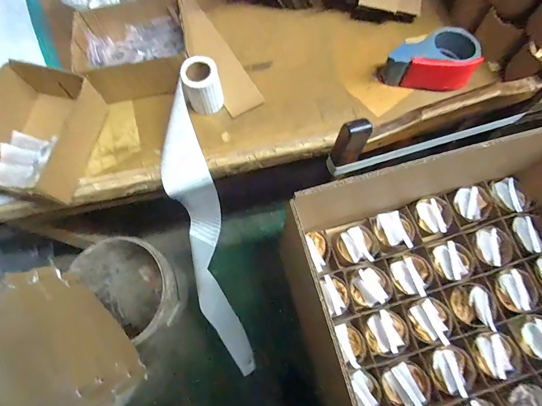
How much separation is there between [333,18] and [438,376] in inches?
29.26

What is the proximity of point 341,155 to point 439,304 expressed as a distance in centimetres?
45.5

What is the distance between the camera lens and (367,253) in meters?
0.742

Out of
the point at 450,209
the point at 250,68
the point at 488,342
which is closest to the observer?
the point at 250,68

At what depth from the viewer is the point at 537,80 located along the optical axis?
19.38 inches

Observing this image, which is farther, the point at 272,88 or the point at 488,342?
the point at 488,342

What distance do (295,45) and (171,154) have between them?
13.26 inches

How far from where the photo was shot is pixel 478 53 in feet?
1.921

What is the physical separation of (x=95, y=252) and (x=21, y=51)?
0.599m

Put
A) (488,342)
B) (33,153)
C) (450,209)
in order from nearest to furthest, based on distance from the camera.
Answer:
(33,153) → (488,342) → (450,209)

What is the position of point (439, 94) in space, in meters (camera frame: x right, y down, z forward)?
(0.294, -0.193, 0.579)

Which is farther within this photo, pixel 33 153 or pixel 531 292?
pixel 531 292

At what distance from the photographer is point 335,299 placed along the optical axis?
2.311ft

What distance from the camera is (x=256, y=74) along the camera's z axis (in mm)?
614

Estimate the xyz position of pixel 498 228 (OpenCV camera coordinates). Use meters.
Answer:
(0.509, 0.054, 0.772)

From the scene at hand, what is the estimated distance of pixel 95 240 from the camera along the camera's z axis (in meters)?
0.988

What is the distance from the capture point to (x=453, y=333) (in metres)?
0.696

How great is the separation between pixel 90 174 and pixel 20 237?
0.667 metres

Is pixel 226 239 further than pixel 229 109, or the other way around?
pixel 226 239

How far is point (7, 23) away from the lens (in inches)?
23.91

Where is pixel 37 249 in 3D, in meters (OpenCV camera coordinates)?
(-0.785, 0.154, 1.015)

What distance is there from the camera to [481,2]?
62.0 cm

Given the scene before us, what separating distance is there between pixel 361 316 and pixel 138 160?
0.550 m
